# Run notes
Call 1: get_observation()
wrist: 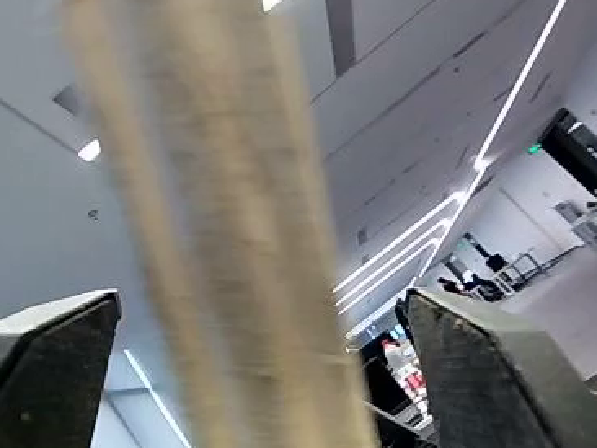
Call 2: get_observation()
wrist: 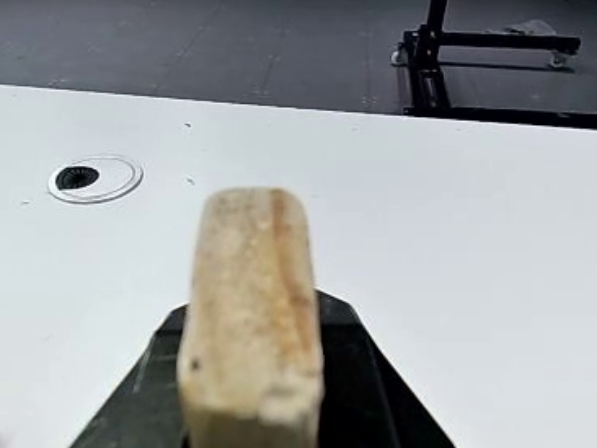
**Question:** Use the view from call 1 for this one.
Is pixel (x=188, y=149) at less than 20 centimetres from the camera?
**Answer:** yep

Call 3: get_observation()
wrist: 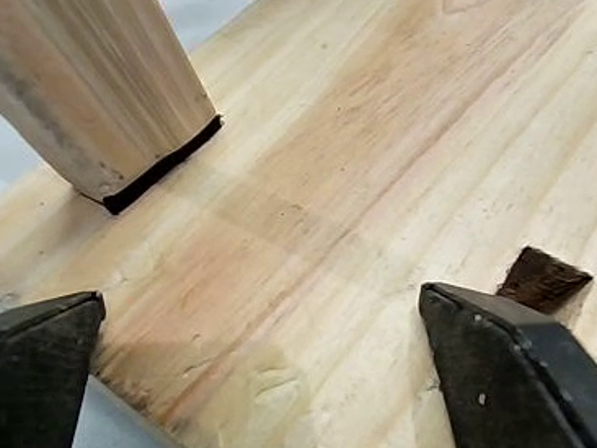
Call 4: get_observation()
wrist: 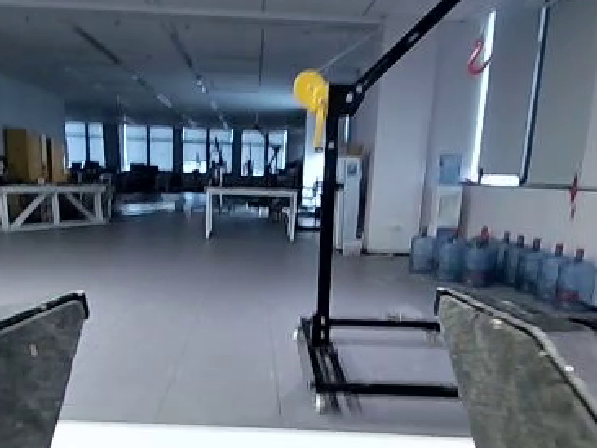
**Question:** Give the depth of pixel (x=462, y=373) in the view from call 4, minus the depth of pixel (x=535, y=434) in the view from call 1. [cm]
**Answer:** 3.1 centimetres

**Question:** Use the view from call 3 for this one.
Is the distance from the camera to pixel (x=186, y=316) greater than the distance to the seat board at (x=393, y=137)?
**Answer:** nope

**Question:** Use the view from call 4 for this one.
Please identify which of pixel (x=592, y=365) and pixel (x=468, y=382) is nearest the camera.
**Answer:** pixel (x=592, y=365)

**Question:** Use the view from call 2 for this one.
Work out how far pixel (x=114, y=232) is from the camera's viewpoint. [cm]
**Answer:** approx. 24.3 centimetres

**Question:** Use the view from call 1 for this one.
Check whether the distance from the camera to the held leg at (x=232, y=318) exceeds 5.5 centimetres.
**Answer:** yep

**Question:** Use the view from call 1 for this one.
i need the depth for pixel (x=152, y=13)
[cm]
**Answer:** approx. 8.8 centimetres

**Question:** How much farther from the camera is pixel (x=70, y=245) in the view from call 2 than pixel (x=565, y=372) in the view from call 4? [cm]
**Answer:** 16.9 centimetres

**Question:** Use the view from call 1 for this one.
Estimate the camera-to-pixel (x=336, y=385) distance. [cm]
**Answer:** approx. 9.1 centimetres

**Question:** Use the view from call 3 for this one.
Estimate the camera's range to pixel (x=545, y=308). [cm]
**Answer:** approx. 10.4 centimetres

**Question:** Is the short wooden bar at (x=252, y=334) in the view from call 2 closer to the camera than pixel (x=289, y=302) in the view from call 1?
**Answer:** yep

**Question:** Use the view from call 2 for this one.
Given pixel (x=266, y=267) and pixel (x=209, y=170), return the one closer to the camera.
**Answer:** pixel (x=266, y=267)

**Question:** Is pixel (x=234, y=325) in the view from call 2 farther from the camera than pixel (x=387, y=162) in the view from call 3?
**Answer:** nope

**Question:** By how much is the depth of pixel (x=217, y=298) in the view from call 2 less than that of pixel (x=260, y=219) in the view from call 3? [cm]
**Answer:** 6.1 centimetres

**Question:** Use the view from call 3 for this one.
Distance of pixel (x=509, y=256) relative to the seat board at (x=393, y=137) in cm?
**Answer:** approx. 4.4 centimetres

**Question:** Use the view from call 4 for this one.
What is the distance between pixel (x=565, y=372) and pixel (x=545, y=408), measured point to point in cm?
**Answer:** approx. 0.6 centimetres

